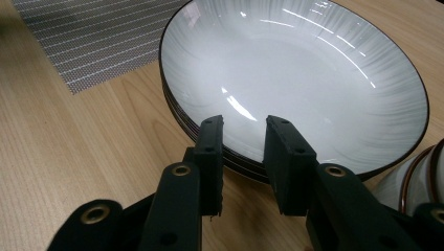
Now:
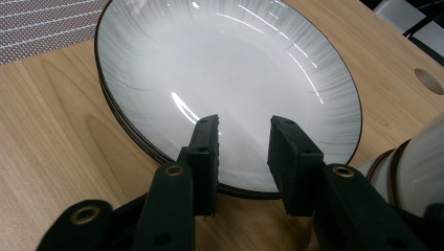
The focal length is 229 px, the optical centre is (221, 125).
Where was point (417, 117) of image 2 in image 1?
out of view
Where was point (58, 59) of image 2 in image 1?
[132, 77]
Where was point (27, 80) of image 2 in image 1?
[112, 94]
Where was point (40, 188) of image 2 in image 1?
[121, 175]
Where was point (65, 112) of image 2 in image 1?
[138, 118]
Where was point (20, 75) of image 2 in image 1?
[108, 92]
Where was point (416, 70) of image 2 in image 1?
out of view
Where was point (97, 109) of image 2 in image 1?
[161, 115]
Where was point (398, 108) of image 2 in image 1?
out of view
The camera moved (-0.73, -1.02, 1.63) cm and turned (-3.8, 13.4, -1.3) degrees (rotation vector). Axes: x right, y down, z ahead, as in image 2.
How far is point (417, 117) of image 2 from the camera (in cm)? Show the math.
Match in image 1: out of view, so can't triangulate
Depth ≈ 26.3 cm
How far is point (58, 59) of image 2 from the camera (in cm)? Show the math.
Match in image 1: (132, 77)
Lens distortion: small
Without the rotation = (132, 77) rotated by (3.8, -13.4, 1.3) degrees = (62, 50)
Disparity in y = 50 − 59 = -9 px, too small to triangulate
Depth ≈ 14.8 cm
